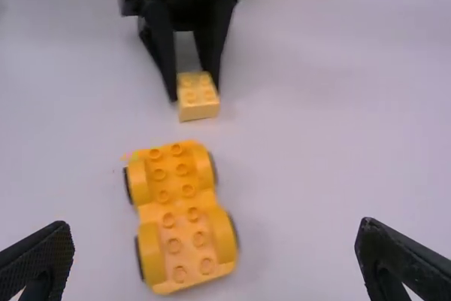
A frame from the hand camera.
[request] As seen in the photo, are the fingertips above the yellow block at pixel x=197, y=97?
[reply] no
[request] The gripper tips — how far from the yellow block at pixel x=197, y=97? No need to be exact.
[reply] 6 in
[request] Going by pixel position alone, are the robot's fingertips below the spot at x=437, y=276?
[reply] no
